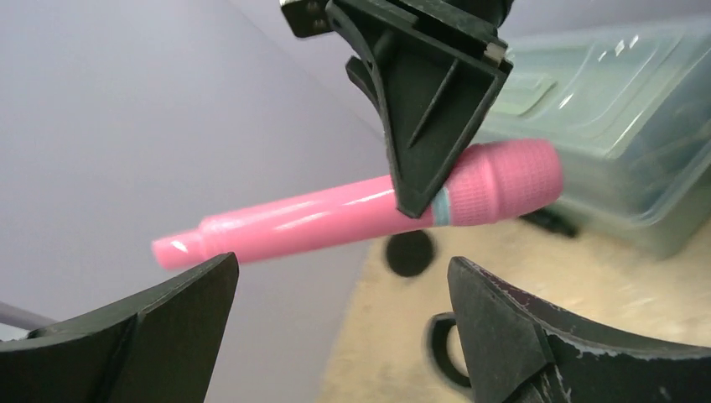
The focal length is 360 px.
How much more depth does point (237,373) have than point (397,200)? No need to be exact.
506 millimetres
distance camera point (102,346)
No need to be exact.
70 millimetres
does point (138,167) sit further than 400 millimetres away from the lens
Reply YES or NO.
YES
Find the distance between point (395,269) and the camera. No need to be exact.
734 millimetres
What's the distance between point (102,346) and point (395,269)? No need to be exact.
684 millimetres
Point (189,83) and point (675,44): which is further from the camera?
point (189,83)
Point (189,83) to point (237,373), how far? No need to be exact.
587 millimetres
